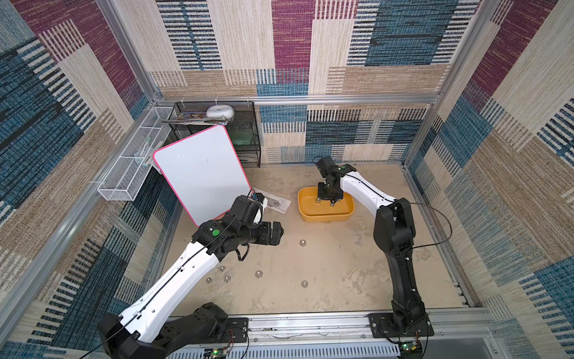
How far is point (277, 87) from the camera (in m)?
0.930
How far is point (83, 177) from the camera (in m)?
0.625
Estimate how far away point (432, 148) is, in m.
1.047
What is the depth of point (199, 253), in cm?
46.4
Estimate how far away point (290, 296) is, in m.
0.820
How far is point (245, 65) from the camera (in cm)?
85.4
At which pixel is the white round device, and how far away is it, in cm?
(213, 111), 91.5 cm
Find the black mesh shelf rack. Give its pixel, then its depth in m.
(187, 121), 0.807 m
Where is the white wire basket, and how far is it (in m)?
(121, 182), 0.714 m
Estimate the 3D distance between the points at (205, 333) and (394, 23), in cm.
111.1
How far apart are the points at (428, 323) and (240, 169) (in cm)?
87.7
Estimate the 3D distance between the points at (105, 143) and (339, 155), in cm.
99.7
